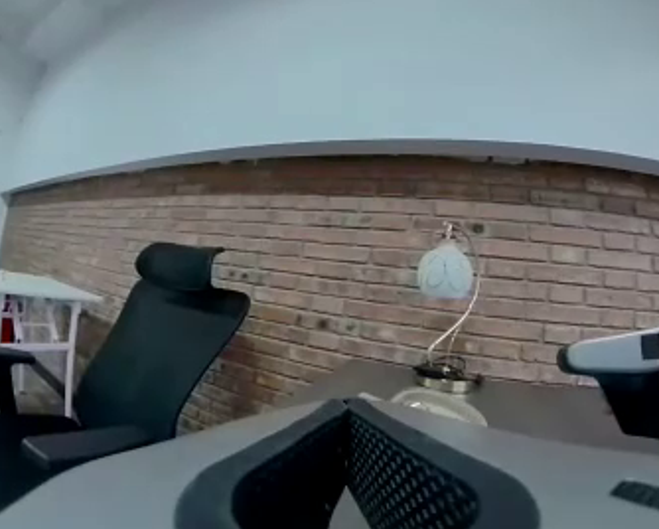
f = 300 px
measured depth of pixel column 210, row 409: 1107 mm
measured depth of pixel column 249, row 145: 1040 mm
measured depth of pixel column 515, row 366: 772 mm
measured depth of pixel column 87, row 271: 1549 mm
